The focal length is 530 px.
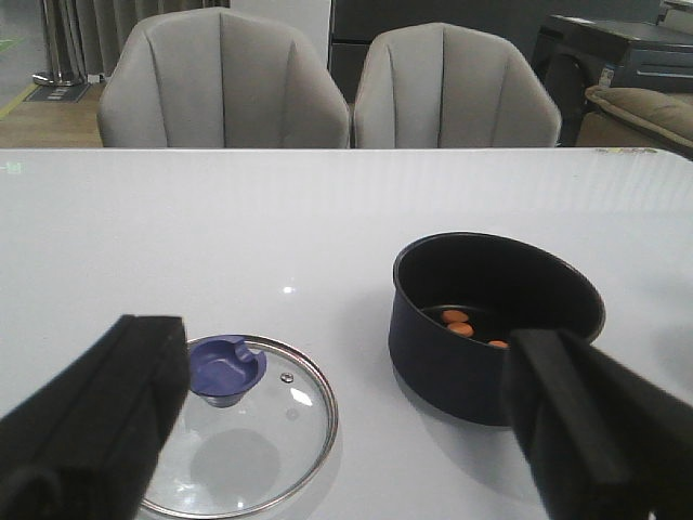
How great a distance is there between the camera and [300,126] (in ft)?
3.70

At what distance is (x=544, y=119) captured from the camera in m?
1.18

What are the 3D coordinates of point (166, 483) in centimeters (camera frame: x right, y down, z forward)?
(-12.2, 16.7, 36.1)

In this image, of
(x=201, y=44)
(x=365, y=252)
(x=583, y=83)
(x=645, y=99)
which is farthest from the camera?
(x=583, y=83)

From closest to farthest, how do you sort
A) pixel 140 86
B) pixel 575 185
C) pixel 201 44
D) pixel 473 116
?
pixel 575 185 < pixel 140 86 < pixel 201 44 < pixel 473 116

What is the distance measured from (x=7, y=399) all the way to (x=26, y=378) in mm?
22

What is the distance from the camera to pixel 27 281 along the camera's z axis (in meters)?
0.54

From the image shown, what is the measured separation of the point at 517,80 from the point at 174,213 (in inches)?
33.72

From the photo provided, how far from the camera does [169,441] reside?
390mm

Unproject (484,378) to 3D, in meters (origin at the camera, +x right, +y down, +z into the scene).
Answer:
(0.101, 0.105, 0.391)

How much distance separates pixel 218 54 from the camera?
3.667 feet

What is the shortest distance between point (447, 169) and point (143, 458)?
33.52 inches

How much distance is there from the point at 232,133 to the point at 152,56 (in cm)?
21.6

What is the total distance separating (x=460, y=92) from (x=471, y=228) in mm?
616

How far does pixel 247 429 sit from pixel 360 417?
3.45 inches

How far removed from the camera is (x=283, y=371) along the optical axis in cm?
45.8

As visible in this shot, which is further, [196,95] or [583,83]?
[583,83]

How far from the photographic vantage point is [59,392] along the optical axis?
0.08 metres

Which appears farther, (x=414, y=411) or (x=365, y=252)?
(x=365, y=252)

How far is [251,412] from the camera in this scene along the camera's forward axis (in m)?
0.42

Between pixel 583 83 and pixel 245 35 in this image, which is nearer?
pixel 245 35

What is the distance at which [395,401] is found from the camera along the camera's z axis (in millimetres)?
439

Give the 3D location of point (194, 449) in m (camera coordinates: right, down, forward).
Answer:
(-0.111, 0.154, 0.386)
